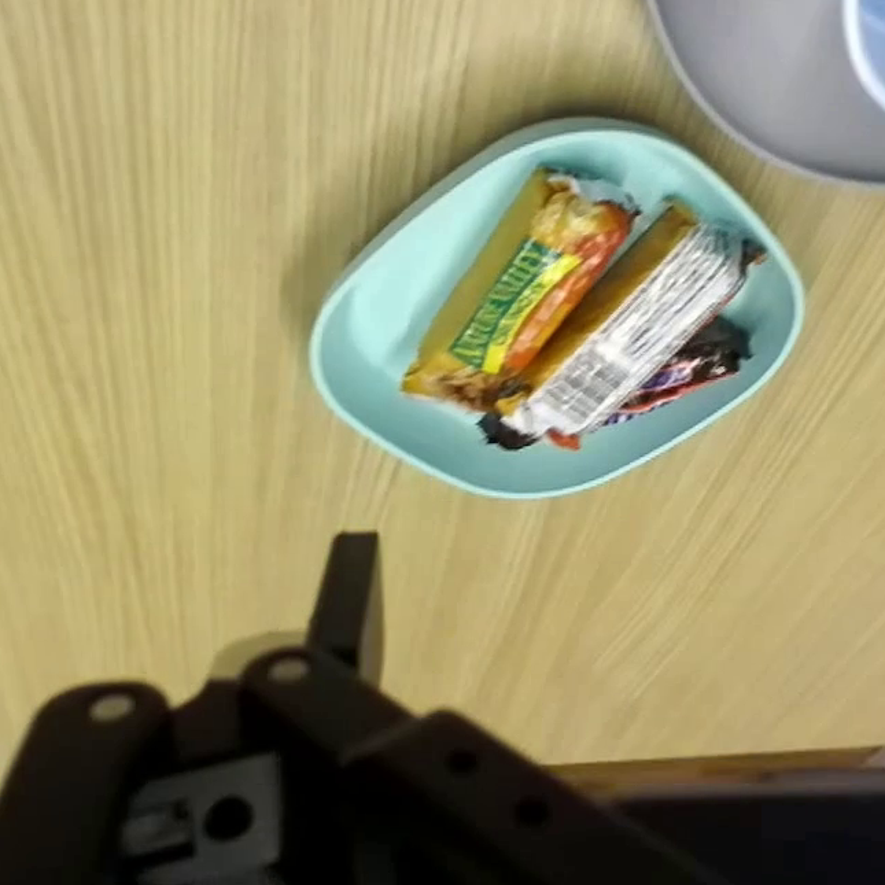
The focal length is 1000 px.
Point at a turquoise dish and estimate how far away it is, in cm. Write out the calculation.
Pixel: (390, 291)
Edge pixels: (382, 445), (730, 189)
Size in pixels = √((730 - 382)² + (445 - 189)²) = 432 px
True size ≈ 18.3 cm
Depth = focal length · true size / size in pixels = 1000 · 18.3 / 432 = 42.4 cm
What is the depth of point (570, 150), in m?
0.376
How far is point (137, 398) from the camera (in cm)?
45.2
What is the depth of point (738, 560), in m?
0.630
